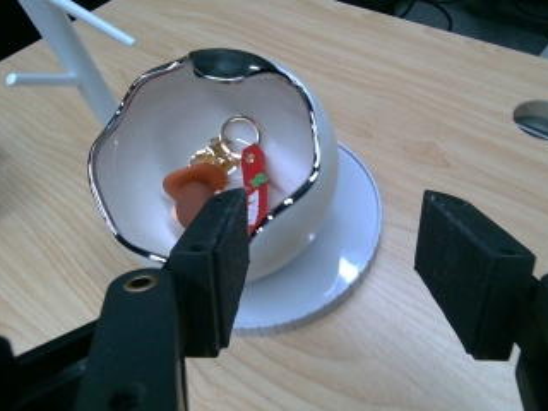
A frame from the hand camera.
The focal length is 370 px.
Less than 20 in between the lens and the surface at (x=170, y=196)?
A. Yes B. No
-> A. Yes
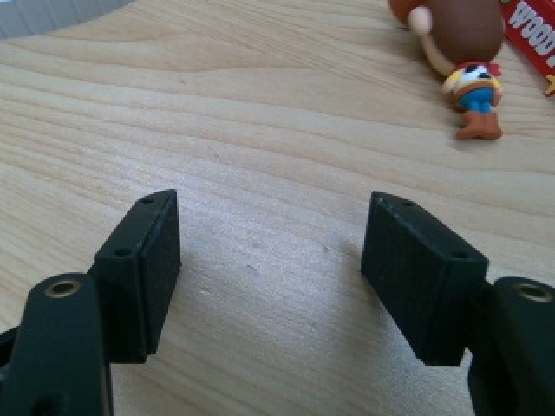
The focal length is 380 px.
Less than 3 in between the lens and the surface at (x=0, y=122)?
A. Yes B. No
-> B. No
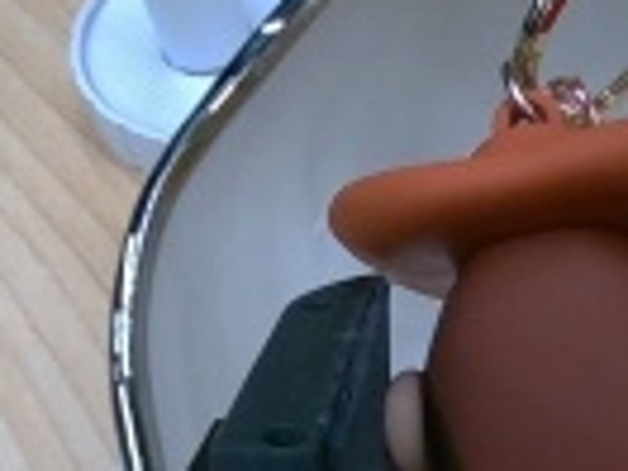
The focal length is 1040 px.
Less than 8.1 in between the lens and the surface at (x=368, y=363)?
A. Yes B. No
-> A. Yes
